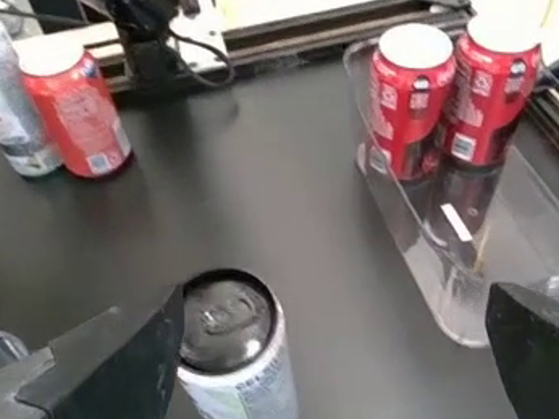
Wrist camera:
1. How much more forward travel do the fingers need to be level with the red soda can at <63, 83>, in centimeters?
35.0 cm
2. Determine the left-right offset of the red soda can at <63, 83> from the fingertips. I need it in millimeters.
Left 197 mm
